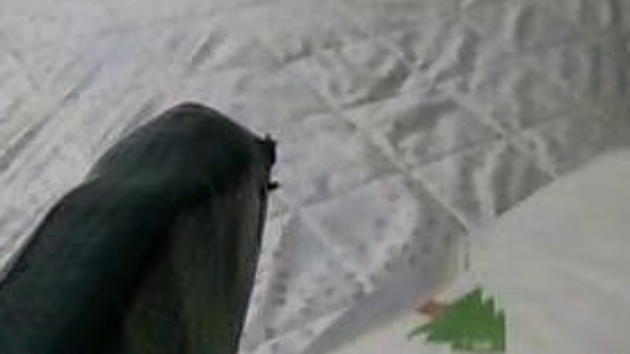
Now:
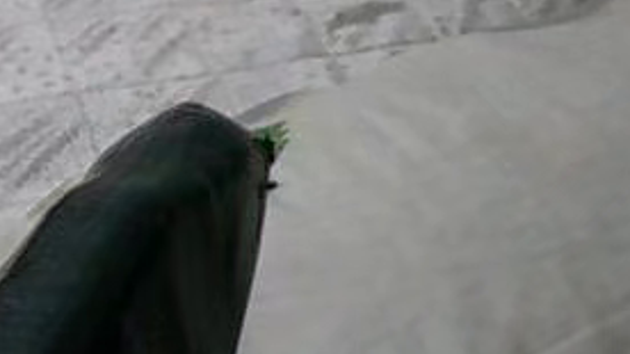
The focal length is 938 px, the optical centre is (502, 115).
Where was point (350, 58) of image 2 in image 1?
[423, 170]
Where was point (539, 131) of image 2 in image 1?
out of view
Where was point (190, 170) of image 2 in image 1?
on the gripper
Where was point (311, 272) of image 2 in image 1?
out of view
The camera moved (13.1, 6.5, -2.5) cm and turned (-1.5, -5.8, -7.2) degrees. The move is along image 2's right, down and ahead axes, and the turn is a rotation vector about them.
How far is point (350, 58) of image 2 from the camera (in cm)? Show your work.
In image 1: (423, 170)
Lens distortion: small
Without the rotation = (423, 170) rotated by (1.5, 5.8, 7.2) degrees = (513, 141)
Shift in x = 513 - 350 = 163 px
Pixels from centre = 513 - 502 = 11 px
Depth = (focal length * move right - pixels from centre * move ahead) / shift = (938 * 13.1 - 11 * (-2.5)) / 163 = (12287.8 - (-27.5)) / 163 = 12315.3 / 163 = 75.6 cm
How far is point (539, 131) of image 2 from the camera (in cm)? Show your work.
In image 1: out of view, so can't triangulate
Estimated depth: about 44.5 cm
